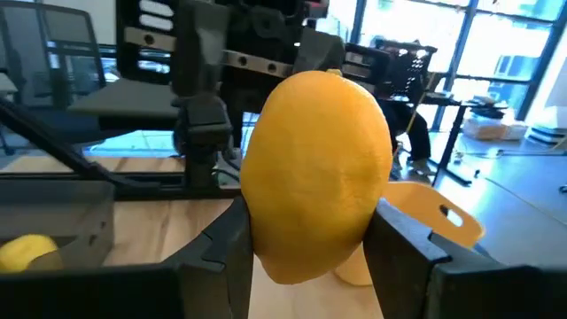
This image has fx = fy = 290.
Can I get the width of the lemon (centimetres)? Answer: 4.4 centimetres
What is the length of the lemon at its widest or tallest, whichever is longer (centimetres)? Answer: 7.1 centimetres
